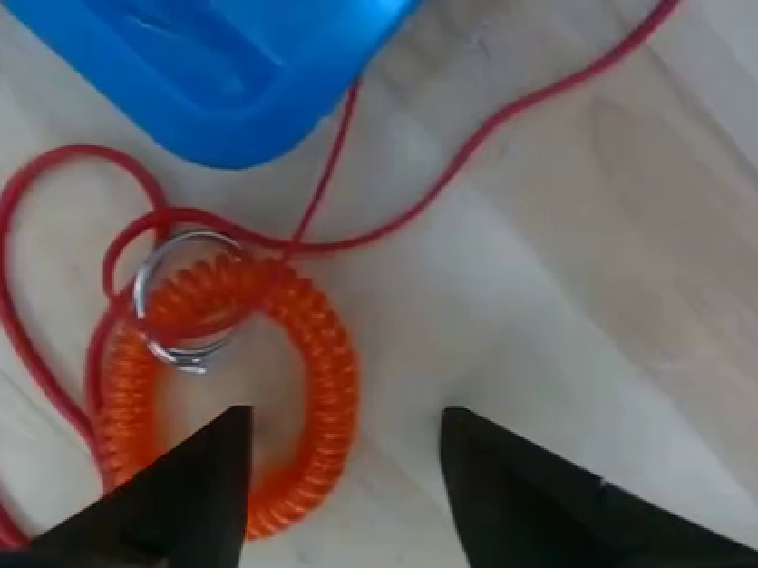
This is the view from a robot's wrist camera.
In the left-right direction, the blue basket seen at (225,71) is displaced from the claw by 16 mm to the left.
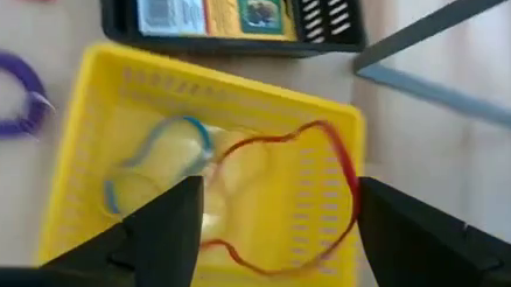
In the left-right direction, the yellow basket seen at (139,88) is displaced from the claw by 68 mm to the left.
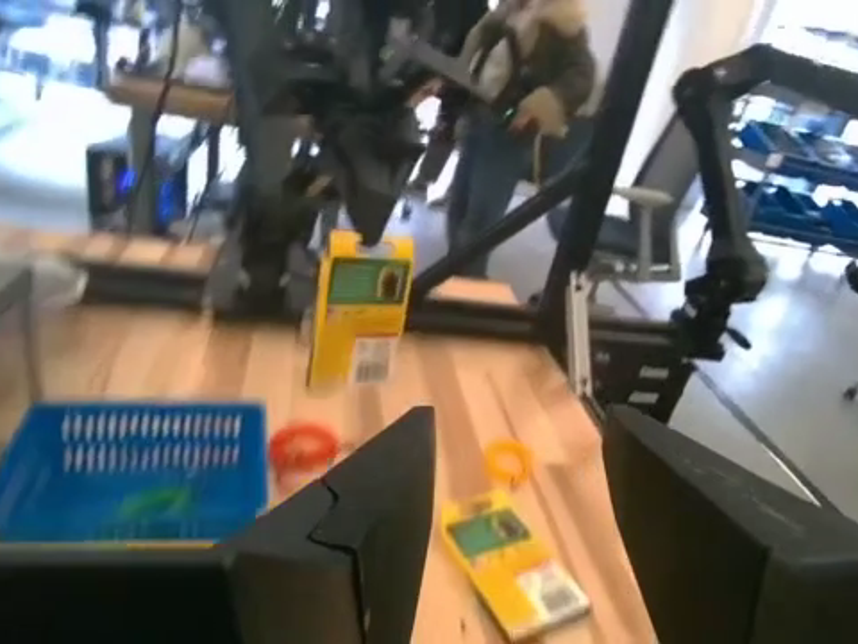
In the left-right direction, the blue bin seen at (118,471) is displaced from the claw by 272 mm to the left.
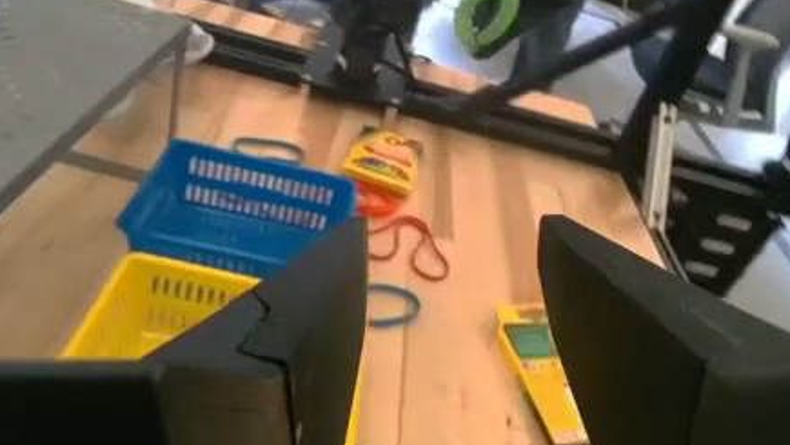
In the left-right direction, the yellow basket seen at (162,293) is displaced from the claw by 164 mm to the left.
